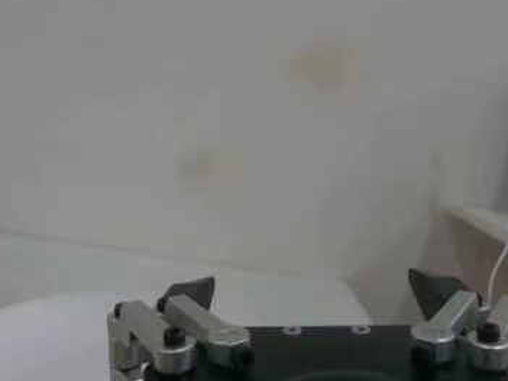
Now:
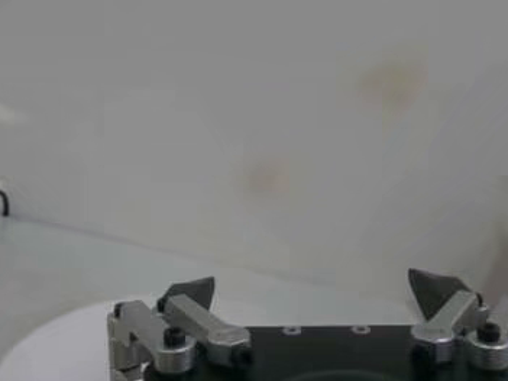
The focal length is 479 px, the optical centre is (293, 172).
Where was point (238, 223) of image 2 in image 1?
[171, 214]
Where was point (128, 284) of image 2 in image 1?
[55, 283]
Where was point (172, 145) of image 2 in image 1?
[98, 138]
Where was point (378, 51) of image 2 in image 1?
[304, 35]
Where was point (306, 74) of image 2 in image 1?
[232, 60]
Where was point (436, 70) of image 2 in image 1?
[362, 52]
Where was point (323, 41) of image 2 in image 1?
[248, 26]
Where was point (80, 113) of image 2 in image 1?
out of view
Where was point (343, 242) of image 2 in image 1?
[280, 227]
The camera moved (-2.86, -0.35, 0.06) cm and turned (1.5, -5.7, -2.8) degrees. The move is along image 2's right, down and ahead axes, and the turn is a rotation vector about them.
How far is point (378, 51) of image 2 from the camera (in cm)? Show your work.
Match in image 1: (304, 35)
Lens distortion: small
With the camera's turn undone = (304, 35) rotated by (-1.5, 5.7, 2.8) degrees = (358, 49)
Parallax in x = 358 - 378 = -20 px
Pixels from centre = 358 - 293 = 65 px
Depth = (focal length · move right - pixels from centre · move ahead) / parallax = (479 · (-2.86) - 65 · 0.06) / (-20) = (-1369.94 - 3.9) / (-20) = -1373.84 / (-20) = 68.7 cm
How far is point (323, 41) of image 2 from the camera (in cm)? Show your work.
Match in image 1: (248, 26)
Lens distortion: small
With the camera's turn undone = (248, 26) rotated by (-1.5, 5.7, 2.8) degrees = (303, 39)
Parallax in x = 303 - 323 = -20 px
Pixels from centre = 303 - 293 = 10 px
Depth = (focal length · move right - pixels from centre · move ahead) / parallax = (479 · (-2.86) - 10 · 0.06) / (-20) = (-1369.94 - 0.6) / (-20) = -1370.54 / (-20) = 68.5 cm
